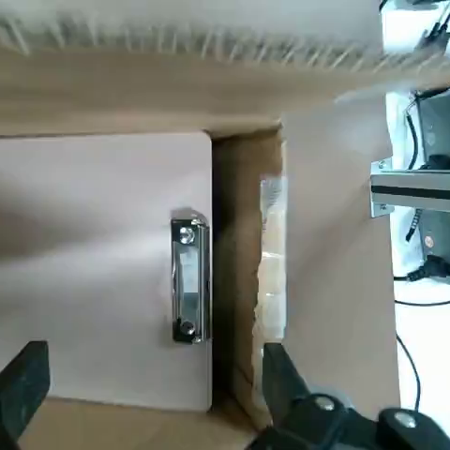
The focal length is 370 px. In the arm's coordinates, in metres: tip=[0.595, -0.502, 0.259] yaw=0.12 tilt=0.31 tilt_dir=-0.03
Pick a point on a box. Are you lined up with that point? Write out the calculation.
Box: pixel (87, 79)
Spot straight below the gripper: (130, 293)
Offset right in the image ≈ -0.026 m
Offset up in the image ≈ 0.105 m
Image right, in the arm's axes = (cos(yaw), sin(yaw)) = (cos(0.12), sin(0.12)) = (0.993, 0.120)
Image up, in the arm's axes = (-sin(yaw), cos(yaw)) = (-0.120, 0.993)
Move = offset right × image right + offset up × image up = -0.026 × (0.993, 0.120) + 0.105 × (-0.120, 0.993) = (-0.038, 0.101) m
Goal = tip + move = (0.595, -0.502) + (-0.038, 0.101) = (0.557, -0.401) m
Distance to move = √((-0.038)² + 0.101²) = 0.108 m
Lined up (within 0.02 m)? 0.108 ≥ 0.02, so no
